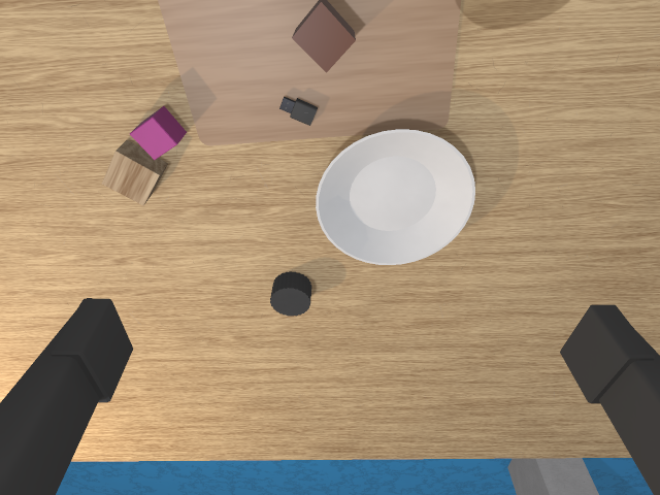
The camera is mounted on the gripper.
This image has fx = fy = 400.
Okay, the plate at (395, 197) versus the plug at (299, 109): which one's closer to the camera?
Answer:
plug
Tell me the distance between the block at (324, 35) and the plug at (299, 109). (in m)
Answer:
0.081
Less than 0.93 meters between the lens and point (454, 210)? (Y/N)
Answer:
Y
delta depth the cap at (291, 294) vs the block at (324, 35), in m?
Answer:
0.196
quick q: point (486, 399) farther from cam than point (506, 160)? (Y/N)
Answer:
Y
